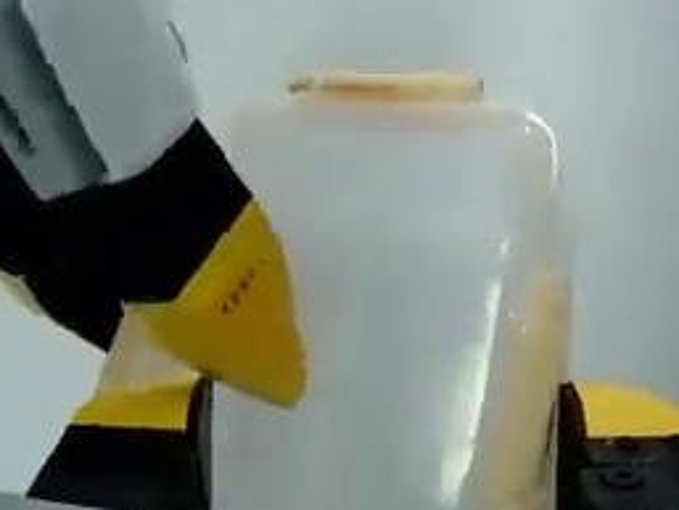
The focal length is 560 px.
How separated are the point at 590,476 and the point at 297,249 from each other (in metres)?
0.173

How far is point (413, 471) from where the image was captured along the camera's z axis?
185 millimetres

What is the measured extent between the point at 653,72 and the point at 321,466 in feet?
0.710

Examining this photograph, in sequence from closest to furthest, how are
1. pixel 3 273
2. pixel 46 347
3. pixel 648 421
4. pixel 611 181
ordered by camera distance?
pixel 648 421 < pixel 3 273 < pixel 611 181 < pixel 46 347

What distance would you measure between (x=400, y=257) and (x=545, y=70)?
111 mm

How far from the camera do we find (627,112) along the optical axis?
21.2 centimetres

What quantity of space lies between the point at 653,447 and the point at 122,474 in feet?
0.264

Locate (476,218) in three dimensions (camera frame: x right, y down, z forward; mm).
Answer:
(53, -14, 214)

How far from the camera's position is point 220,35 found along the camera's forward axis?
1.054 ft

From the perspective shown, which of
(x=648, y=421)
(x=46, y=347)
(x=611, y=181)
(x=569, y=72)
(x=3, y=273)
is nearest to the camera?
(x=648, y=421)

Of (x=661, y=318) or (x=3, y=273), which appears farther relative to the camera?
(x=661, y=318)

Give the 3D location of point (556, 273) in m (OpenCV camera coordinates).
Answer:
(0.079, 0.009, 0.196)

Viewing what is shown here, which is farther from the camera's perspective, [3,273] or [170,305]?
[3,273]

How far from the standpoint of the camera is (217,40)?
1.050ft

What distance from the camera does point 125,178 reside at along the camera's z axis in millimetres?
75

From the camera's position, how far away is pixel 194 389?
0.106 m

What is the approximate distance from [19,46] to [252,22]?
0.280 metres

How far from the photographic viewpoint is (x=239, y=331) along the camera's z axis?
10.4 cm

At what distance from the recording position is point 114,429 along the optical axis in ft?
0.286

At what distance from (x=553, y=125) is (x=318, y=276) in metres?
0.117

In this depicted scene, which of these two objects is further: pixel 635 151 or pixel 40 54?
pixel 635 151

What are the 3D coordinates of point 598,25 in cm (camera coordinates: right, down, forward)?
(12.7, -10.8, 23.5)

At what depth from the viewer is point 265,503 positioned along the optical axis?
195 millimetres
